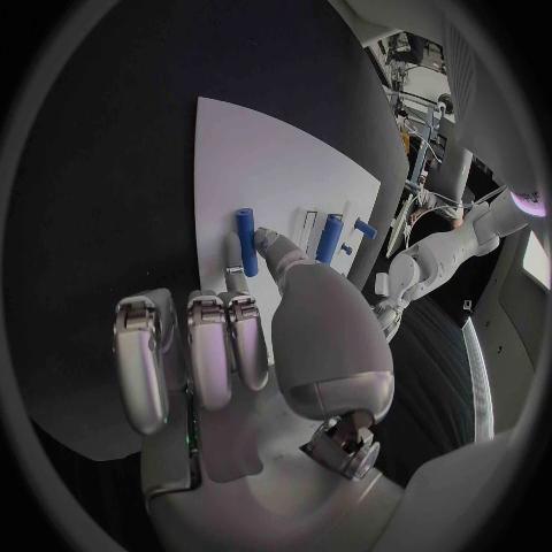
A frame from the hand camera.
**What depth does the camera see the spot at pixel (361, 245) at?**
about 38.4 cm

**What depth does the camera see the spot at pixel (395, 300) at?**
about 34.4 cm

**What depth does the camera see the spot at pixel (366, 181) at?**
about 23.7 cm

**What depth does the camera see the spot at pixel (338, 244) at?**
about 26.3 cm

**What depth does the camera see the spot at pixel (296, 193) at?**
about 15.4 cm

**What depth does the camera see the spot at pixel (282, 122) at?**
about 10.9 cm

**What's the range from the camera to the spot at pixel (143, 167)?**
about 6.9 cm

